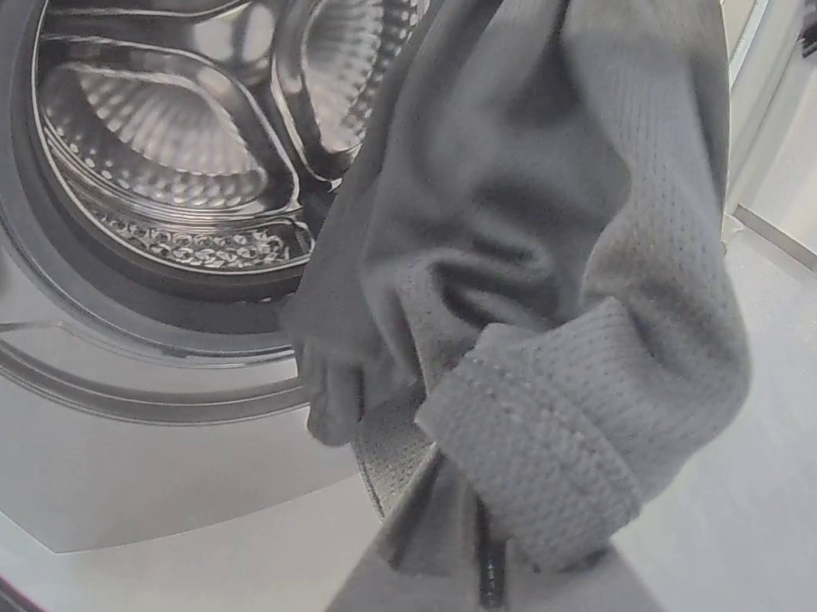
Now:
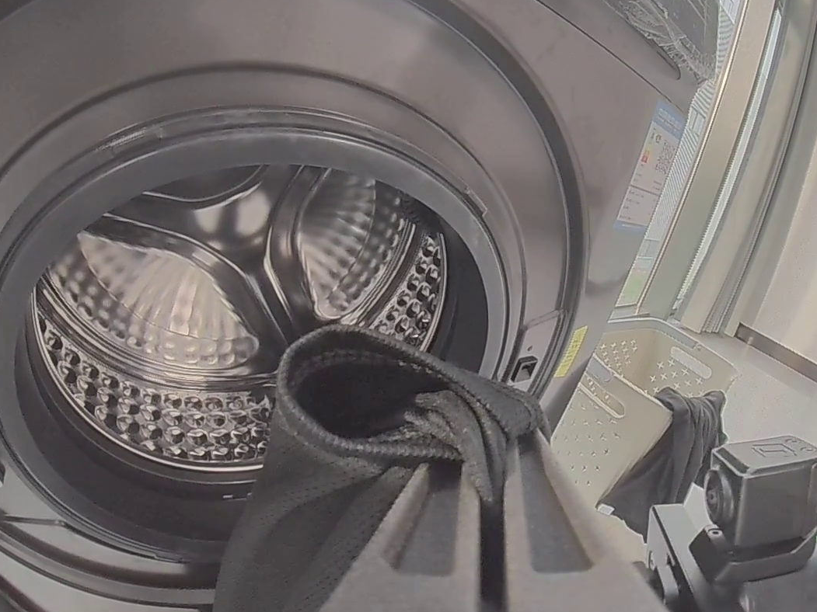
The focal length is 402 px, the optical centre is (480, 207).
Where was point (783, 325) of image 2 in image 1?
[781, 209]
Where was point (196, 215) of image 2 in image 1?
[197, 33]
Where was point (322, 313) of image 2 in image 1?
[330, 144]
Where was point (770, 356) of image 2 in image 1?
[765, 238]
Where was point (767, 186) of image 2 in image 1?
[775, 67]
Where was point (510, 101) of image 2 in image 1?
out of view
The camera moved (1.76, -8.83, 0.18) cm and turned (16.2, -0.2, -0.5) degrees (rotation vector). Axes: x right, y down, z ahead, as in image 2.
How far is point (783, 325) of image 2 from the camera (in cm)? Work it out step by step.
In image 1: (781, 209)
Lens distortion: too large to triangulate
Depth ≈ 190.5 cm
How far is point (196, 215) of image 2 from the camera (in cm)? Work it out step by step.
In image 1: (197, 33)
Lens distortion: too large to triangulate
Depth ≈ 38.6 cm
